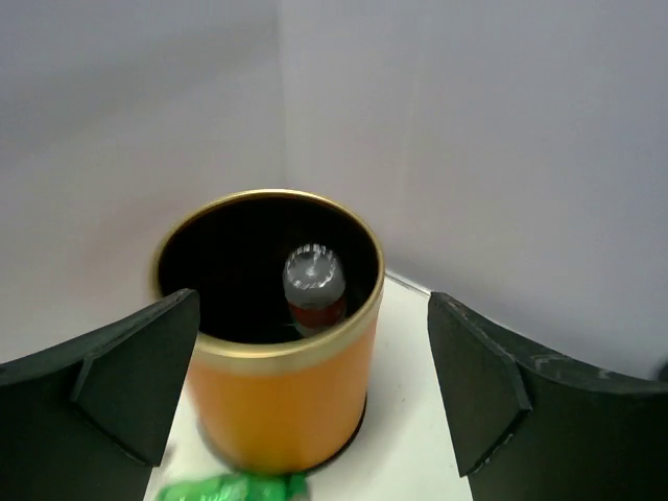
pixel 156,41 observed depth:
49 centimeters
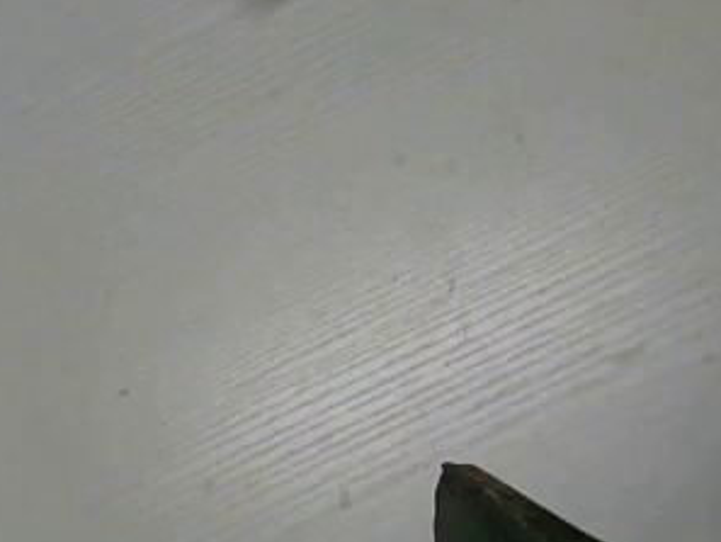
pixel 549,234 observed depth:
34 centimeters
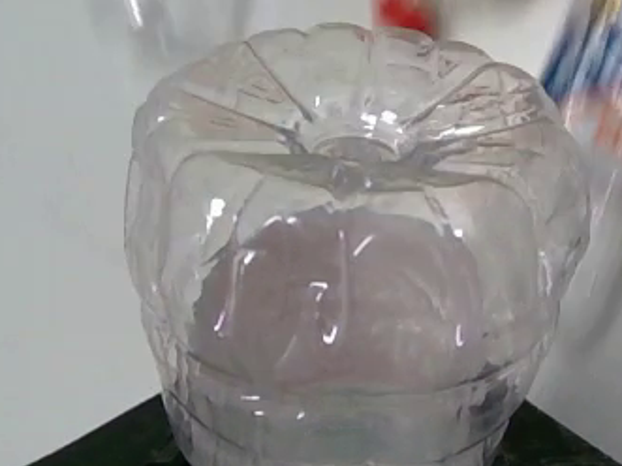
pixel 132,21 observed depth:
43 centimeters
